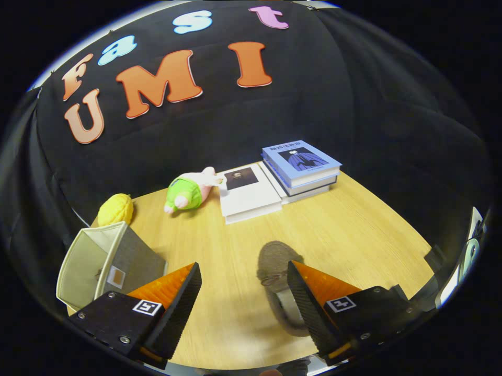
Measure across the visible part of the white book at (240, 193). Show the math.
True span ≈ 15.9 cm
Edge pixels: (220, 199), (271, 185)
Span in pixels = sqrt((271 - 220)^2 + (199 - 185)^2) = 53 px
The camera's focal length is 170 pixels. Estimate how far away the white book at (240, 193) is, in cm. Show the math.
Distance from the camera = focal length * true span / span in pixels = 170 * 15.9 / 53 = 51.0 cm
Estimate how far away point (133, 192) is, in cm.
79.1
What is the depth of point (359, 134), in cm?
73.7
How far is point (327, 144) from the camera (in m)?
0.792
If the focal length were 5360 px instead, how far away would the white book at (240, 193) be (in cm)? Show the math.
Distance from the camera = focal length * true span / span in pixels = 5360 * 15.9 / 53 = 1608.0 cm
